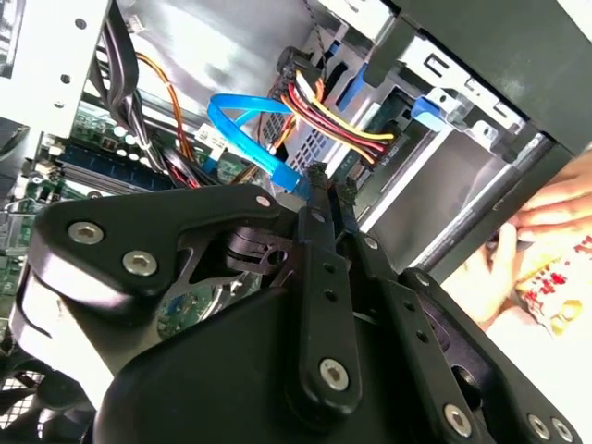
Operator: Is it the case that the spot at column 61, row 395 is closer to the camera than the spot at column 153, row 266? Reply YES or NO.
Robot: NO.
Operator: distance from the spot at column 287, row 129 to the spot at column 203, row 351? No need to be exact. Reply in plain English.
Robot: The actual distance between the spot at column 287, row 129 and the spot at column 203, row 351 is close to 0.21 m.
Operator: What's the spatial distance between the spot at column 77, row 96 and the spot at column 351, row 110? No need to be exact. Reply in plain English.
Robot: The spot at column 77, row 96 and the spot at column 351, row 110 sit about 0.13 m from each other.
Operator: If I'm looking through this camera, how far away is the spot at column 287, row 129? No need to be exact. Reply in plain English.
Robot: The camera is separated from the spot at column 287, row 129 by 0.25 m.
